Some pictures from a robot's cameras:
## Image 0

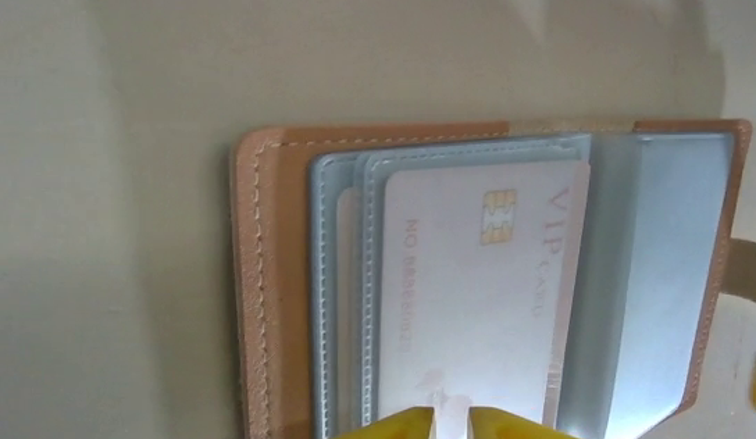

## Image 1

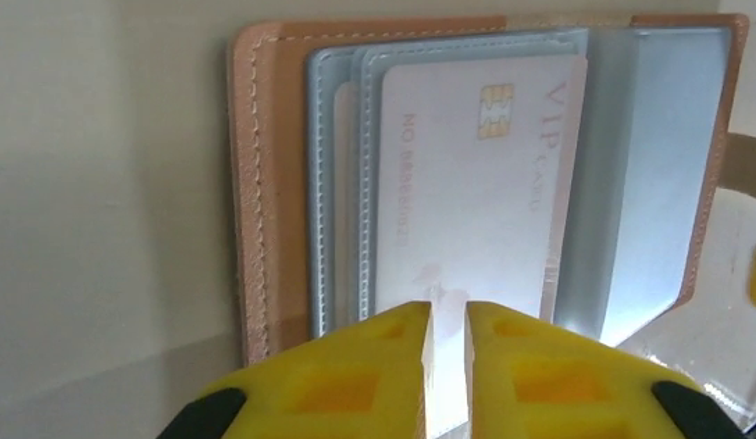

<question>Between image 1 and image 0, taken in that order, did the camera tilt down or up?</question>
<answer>up</answer>
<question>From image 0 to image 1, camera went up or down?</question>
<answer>down</answer>
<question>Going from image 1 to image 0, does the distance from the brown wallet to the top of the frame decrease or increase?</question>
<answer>increase</answer>
